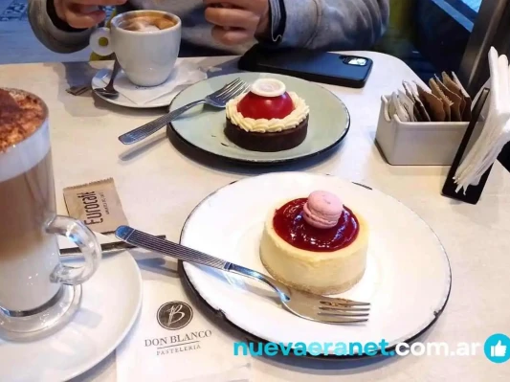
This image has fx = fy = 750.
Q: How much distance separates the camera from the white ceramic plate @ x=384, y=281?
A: Around 52 cm.
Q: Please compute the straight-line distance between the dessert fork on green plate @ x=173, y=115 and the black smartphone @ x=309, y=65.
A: That's roughly 19 cm.
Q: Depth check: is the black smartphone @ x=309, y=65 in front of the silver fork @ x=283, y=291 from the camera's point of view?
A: No
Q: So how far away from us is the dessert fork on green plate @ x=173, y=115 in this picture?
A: I'd estimate 71 cm.
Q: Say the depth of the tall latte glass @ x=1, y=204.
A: The depth is 45 cm.
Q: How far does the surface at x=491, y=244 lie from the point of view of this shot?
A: It's roughly 56 cm from the lens.
